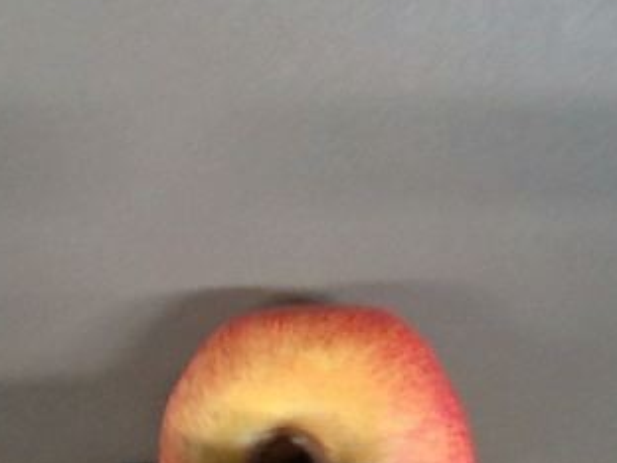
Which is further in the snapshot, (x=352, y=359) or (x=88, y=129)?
(x=88, y=129)

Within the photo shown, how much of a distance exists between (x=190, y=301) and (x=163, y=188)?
0.033 meters

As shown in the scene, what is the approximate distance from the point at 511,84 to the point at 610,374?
102 millimetres

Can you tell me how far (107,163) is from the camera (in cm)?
20.4

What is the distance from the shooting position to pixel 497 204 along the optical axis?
0.229 metres

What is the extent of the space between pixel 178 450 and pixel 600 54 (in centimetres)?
16.2

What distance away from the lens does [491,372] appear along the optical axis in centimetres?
24.2

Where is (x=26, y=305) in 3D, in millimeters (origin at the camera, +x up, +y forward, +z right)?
(-20, 208, -77)

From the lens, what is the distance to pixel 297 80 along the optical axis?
0.209 meters

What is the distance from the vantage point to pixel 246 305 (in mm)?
220

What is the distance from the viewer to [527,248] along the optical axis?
23.4 centimetres

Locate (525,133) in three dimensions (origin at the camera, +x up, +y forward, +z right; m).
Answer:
(0.029, 0.226, 0.064)

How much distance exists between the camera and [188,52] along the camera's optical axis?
20.1 cm

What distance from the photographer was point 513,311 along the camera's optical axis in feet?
0.782

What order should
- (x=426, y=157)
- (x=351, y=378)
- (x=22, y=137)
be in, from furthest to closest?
(x=426, y=157), (x=22, y=137), (x=351, y=378)

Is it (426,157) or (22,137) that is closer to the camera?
(22,137)

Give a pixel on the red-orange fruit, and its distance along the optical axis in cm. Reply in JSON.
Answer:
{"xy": [315, 452], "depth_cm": 16.4}

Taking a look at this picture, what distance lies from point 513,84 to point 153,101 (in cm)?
10.2
